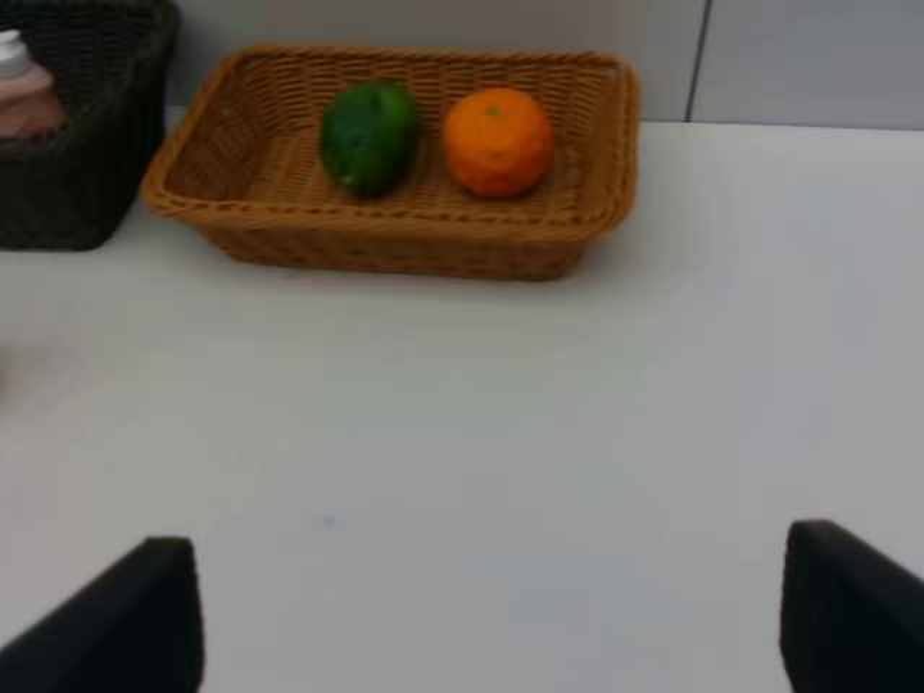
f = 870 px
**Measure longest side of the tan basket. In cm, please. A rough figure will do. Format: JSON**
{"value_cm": 30}

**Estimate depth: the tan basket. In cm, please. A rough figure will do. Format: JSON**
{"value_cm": 52}

